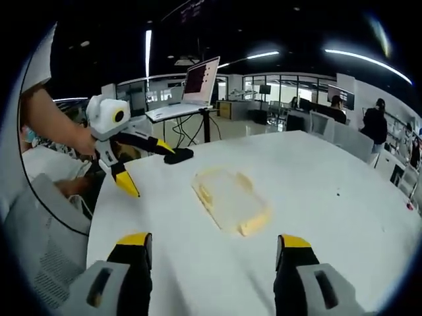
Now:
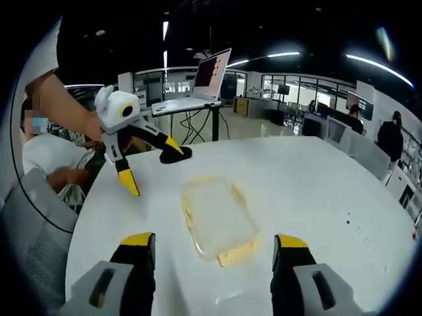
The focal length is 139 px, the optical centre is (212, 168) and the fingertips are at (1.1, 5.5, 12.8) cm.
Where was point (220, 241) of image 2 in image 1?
[237, 216]
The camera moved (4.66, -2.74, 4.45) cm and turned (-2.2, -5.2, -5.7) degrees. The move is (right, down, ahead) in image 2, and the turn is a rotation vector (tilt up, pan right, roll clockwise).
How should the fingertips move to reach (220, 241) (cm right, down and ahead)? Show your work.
Match in image 1: (237, 216)
Lens distortion: too large to triangulate
Depth ≈ 19.3 cm
Right of the camera ≈ 1.3 cm
Down from the camera ≈ 11.3 cm
From the fingertips = (right, down, depth) − fingertips = (1.3, 11.3, 19.3) − (1.1, 5.5, 12.8) = (0.2, 5.8, 6.5) cm
Is that point where the fingertips would close? no
